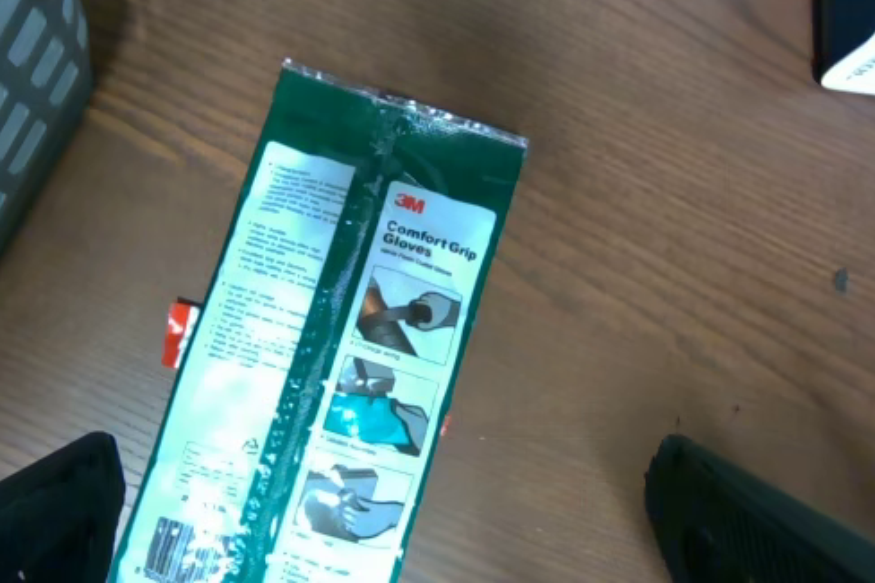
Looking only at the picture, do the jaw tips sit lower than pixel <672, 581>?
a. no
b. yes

a. no

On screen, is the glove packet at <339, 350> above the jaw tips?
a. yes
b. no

a. yes

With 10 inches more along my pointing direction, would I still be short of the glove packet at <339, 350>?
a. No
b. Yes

a. No

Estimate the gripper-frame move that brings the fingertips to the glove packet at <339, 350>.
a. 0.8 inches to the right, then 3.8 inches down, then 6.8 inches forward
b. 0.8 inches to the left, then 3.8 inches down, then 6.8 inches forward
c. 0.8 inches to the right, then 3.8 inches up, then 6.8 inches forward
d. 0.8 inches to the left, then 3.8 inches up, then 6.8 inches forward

b. 0.8 inches to the left, then 3.8 inches down, then 6.8 inches forward

